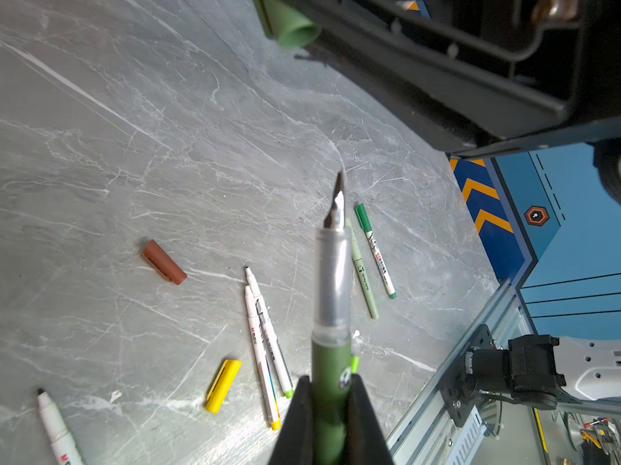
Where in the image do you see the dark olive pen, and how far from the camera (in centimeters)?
(332, 315), 7.7 centimeters

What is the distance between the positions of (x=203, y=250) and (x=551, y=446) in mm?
798

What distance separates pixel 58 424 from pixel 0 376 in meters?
0.046

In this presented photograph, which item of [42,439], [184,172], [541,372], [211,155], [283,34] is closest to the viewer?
[283,34]

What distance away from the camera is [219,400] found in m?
0.247

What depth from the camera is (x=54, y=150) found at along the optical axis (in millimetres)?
240

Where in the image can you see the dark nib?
(338, 194)

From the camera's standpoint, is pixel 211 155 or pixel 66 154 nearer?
pixel 66 154

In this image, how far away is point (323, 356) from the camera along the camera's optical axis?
7.8 centimetres

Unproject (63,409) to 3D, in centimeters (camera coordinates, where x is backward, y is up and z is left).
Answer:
(-20.3, -11.3, 16.7)

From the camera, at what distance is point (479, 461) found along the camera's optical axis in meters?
0.427

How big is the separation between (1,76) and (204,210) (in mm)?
171

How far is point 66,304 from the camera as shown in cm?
21.9

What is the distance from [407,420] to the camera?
368 mm

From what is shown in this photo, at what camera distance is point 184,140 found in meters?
0.302

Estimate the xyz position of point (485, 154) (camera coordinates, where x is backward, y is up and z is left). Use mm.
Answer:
(-98, 27, -64)

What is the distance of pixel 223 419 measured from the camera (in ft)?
0.830

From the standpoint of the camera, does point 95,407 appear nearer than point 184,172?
Yes

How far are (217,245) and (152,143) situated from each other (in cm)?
11.0
